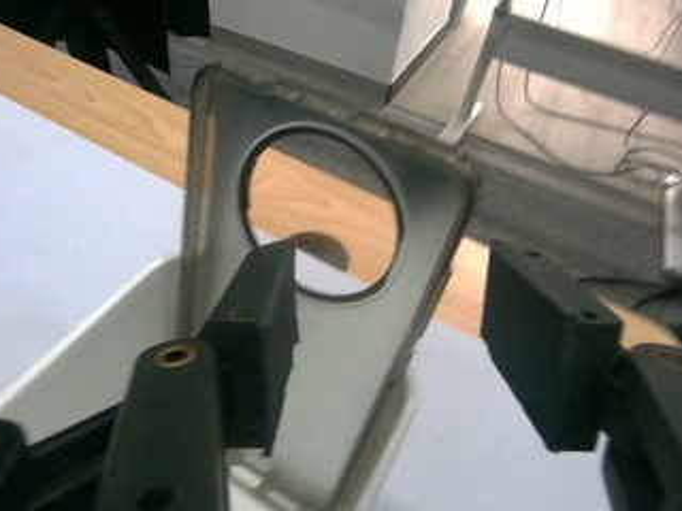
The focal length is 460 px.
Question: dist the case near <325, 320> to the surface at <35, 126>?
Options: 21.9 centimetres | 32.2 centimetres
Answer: 32.2 centimetres

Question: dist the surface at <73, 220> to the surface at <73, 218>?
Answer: 0.2 centimetres.

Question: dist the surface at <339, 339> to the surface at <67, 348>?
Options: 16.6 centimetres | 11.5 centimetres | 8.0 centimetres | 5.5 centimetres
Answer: 8.0 centimetres

